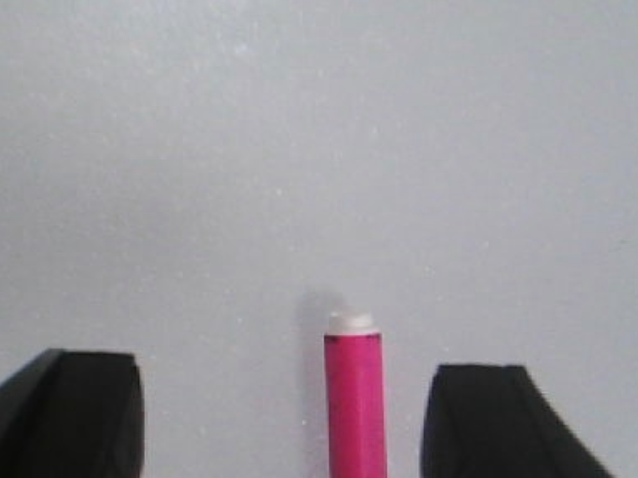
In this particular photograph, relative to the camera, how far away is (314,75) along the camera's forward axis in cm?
23.7

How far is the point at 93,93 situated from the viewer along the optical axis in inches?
9.18

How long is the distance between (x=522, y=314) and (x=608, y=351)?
0.086 ft

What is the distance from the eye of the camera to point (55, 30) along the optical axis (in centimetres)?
23.4

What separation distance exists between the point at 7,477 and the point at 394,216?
16.1cm

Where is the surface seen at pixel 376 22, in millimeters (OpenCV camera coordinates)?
(17, -64, 239)

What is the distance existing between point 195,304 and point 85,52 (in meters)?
0.080

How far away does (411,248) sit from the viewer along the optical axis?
234mm

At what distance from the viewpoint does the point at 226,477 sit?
8.92 inches

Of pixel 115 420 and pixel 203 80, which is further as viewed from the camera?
pixel 203 80

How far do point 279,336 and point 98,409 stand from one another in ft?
0.429

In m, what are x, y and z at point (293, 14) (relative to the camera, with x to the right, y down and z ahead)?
(-0.008, -0.066, 0.238)

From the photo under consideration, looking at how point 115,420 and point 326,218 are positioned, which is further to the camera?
point 326,218

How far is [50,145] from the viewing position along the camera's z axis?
0.759 feet

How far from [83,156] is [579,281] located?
146mm

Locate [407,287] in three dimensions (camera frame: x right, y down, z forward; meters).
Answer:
(0.025, 0.014, 0.233)

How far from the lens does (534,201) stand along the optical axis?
0.778 feet

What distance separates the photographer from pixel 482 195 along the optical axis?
23.6cm

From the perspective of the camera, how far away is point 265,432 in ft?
0.749

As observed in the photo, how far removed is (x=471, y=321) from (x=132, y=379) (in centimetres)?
14.2
